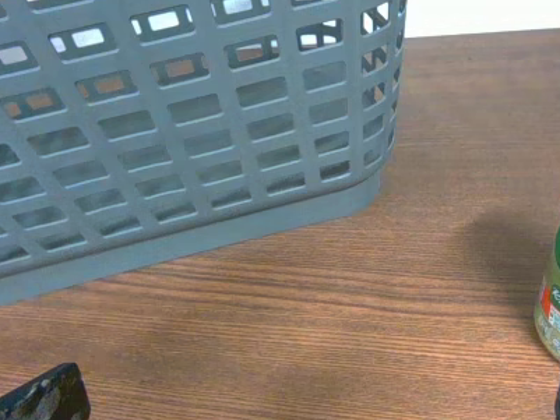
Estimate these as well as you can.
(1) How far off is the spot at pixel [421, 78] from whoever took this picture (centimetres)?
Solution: Approximately 47.4 cm.
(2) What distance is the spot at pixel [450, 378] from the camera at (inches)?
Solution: Looks like 9.0 in.
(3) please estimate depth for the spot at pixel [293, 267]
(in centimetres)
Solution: Roughly 31.2 cm.
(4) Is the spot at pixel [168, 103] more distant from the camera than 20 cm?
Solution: Yes.
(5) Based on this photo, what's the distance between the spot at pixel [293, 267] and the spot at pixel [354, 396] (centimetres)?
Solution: Around 10.3 cm, point to point.
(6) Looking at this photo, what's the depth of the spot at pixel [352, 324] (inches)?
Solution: Roughly 10.5 in from the viewpoint.
